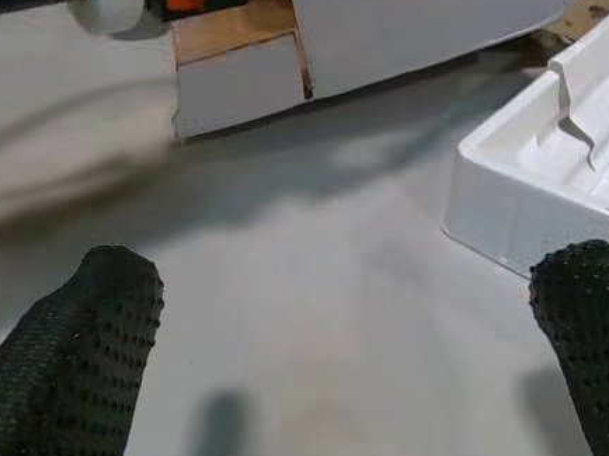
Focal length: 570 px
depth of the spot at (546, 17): 210 mm
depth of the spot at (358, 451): 121 mm
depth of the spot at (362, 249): 163 mm
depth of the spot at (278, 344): 143 mm
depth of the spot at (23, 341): 69 mm
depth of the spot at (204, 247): 169 mm
